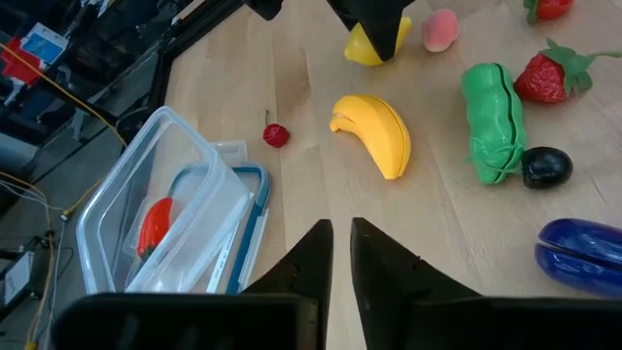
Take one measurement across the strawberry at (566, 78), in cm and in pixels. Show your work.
Real size ≈ 3.0 cm
Edges: (562, 101), (571, 50)
Apparent size = √((571 - 562)² + (101 - 50)²) = 52 px
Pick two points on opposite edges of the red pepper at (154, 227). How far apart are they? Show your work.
Real size ≈ 7.7 cm
Edges: (141, 258), (168, 197)
Apparent size = √((168 - 141)² + (258 - 197)²) = 67 px
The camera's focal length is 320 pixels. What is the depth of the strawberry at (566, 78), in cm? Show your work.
Distance = focal length × real size / apparent size = 320 × 3.0 / 52 = 18.5 cm
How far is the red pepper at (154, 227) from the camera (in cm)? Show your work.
Distance = focal length × real size / apparent size = 320 × 7.7 / 67 = 36.8 cm
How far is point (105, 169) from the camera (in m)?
2.792
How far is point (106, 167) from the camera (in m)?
2.799
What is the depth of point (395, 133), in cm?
23.3
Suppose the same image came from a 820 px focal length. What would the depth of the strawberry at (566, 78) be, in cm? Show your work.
Distance = focal length × real size / apparent size = 820 × 3.0 / 52 = 47.3 cm
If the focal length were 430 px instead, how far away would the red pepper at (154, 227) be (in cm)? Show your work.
Distance = focal length × real size / apparent size = 430 × 7.7 / 67 = 49.4 cm
